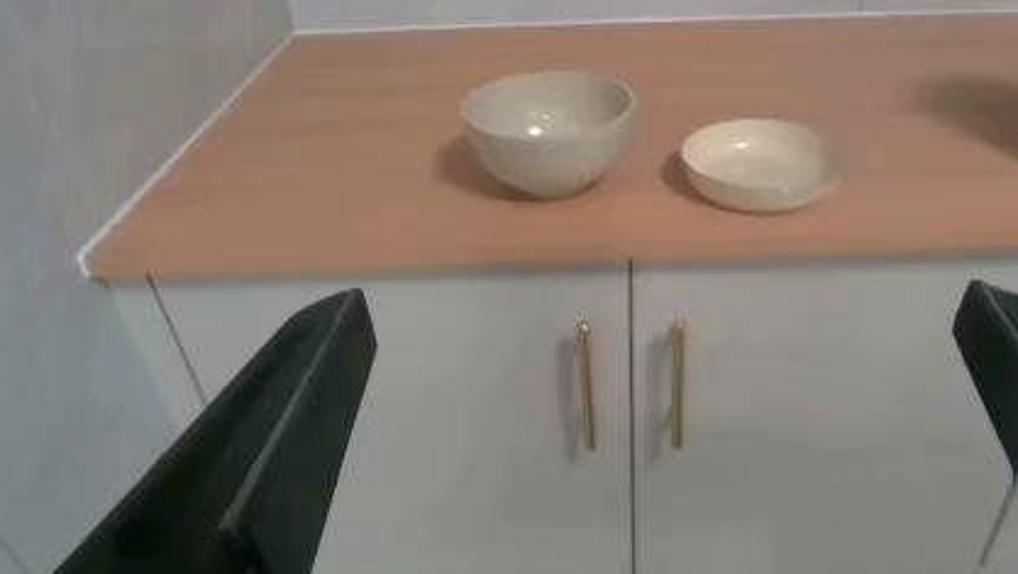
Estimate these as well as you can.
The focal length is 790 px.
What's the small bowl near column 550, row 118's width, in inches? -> 4.9 inches or so.
